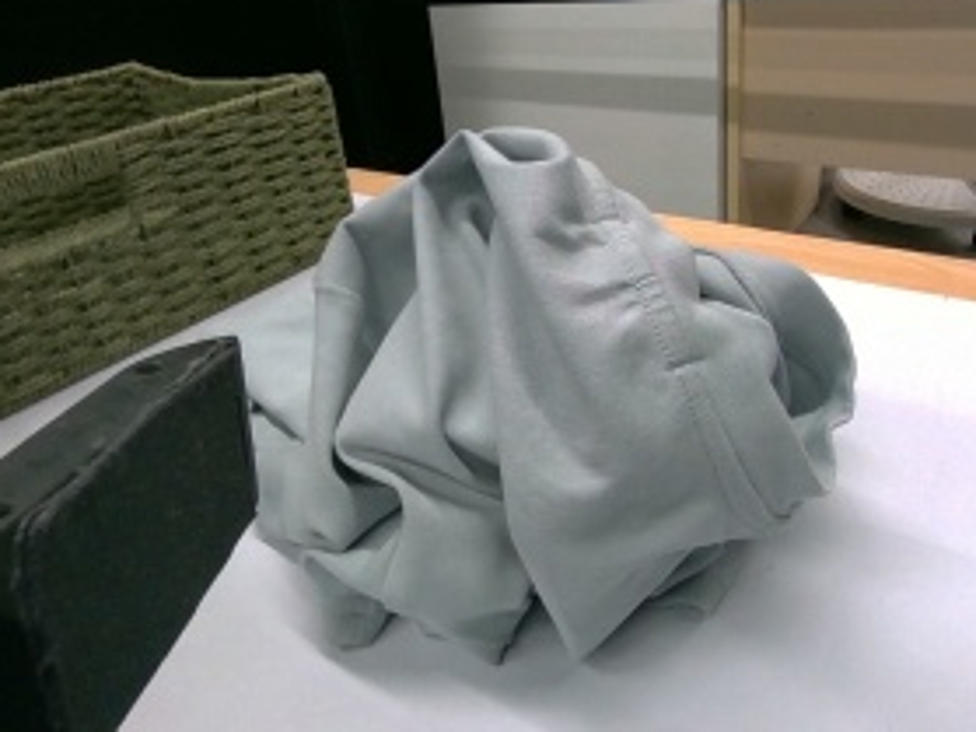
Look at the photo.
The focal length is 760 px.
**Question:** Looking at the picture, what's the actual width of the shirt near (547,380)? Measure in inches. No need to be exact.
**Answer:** 7 in

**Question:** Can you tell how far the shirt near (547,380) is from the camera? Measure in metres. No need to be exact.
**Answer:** 0.19 m

